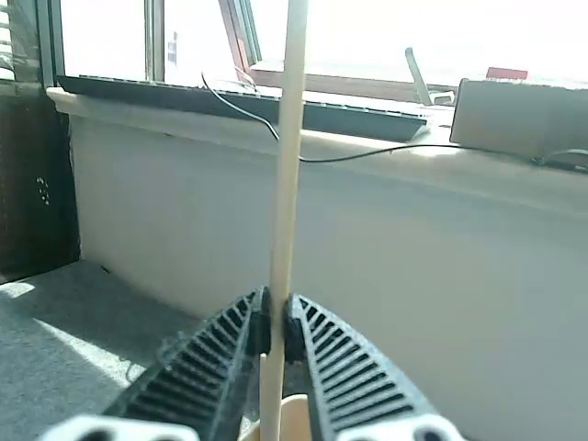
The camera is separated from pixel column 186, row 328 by 52.8 cm.
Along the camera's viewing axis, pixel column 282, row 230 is 11.9 cm out.
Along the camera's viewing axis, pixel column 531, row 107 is 28.7 cm out.
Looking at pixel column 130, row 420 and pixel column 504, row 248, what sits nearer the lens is pixel column 130, row 420.
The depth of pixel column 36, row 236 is 60.3 cm.
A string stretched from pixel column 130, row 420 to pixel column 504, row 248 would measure 32.9 cm.
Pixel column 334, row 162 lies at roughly 34.9 cm from the camera.
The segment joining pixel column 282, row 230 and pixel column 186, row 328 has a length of 45.4 cm.
